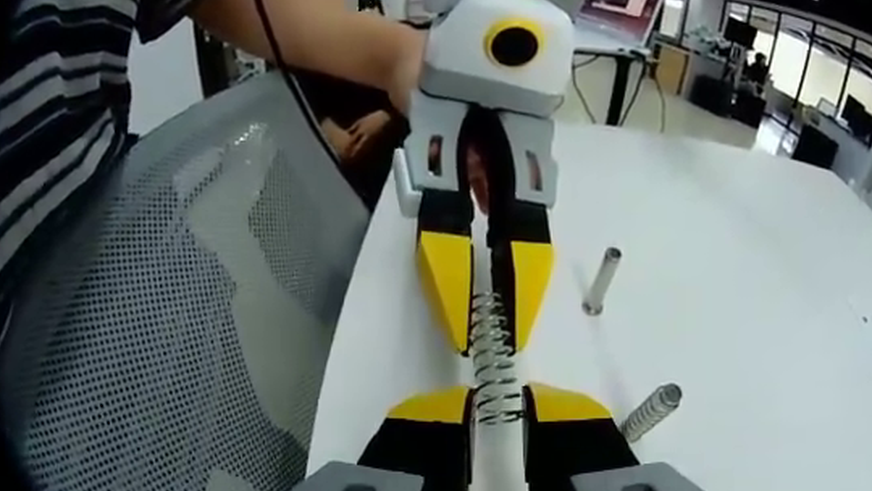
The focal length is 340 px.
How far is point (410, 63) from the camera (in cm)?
20.8
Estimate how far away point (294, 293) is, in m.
0.23
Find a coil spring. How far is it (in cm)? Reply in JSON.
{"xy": [496, 393], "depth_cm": 11.9}
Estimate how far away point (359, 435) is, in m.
0.17
